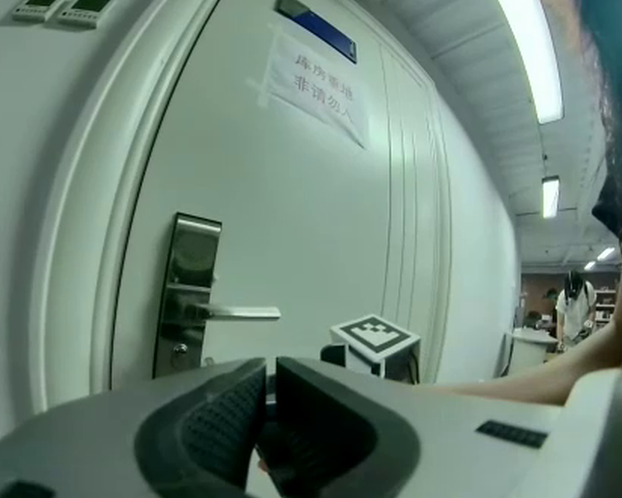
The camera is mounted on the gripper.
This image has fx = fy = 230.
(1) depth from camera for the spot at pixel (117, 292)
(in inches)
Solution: That's 9.6 in.
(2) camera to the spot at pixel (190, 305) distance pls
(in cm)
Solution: Around 29.8 cm.
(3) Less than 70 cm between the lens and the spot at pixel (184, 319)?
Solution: Yes.
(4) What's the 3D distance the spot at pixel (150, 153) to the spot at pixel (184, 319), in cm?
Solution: Straight line: 26.2 cm.
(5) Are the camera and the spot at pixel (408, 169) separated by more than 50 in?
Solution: No.
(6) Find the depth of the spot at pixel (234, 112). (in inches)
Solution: About 14.5 in from the camera.
